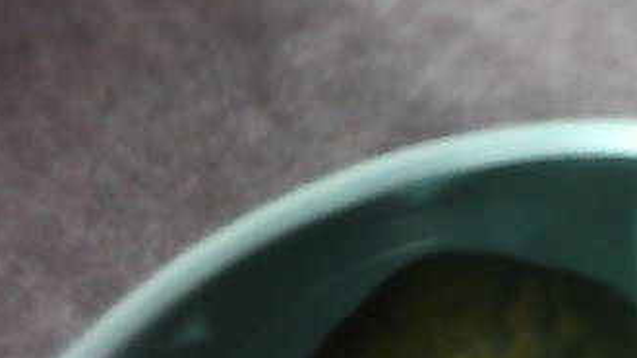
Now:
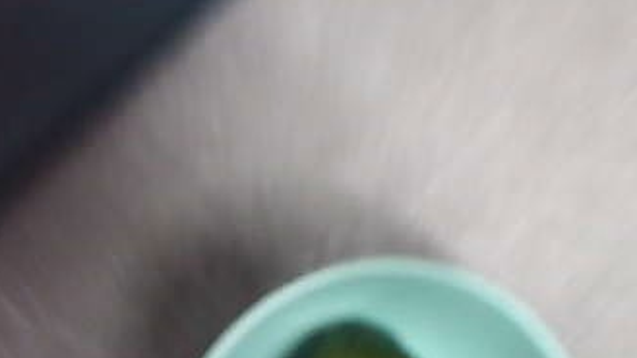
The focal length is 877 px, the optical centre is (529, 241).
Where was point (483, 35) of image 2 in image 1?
out of view
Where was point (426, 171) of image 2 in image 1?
out of view
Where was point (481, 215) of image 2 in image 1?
out of view
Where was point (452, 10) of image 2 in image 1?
out of view
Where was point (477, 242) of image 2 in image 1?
out of view
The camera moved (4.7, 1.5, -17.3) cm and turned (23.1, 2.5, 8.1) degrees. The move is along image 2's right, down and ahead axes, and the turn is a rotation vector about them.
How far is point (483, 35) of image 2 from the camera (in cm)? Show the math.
In image 1: out of view, so can't triangulate
Estimated depth ≈ 33.2 cm
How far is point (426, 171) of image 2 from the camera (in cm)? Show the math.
In image 1: out of view, so can't triangulate
Estimated depth ≈ 31.8 cm
